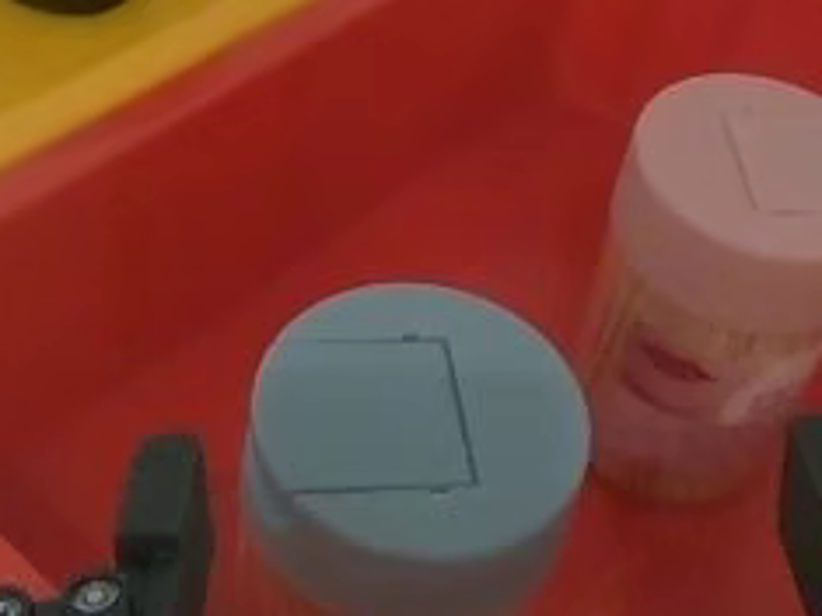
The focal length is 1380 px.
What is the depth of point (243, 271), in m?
0.32
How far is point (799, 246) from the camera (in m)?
0.25
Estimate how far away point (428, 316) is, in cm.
21.7
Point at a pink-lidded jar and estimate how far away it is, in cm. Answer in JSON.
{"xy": [753, 208], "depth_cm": 25.8}
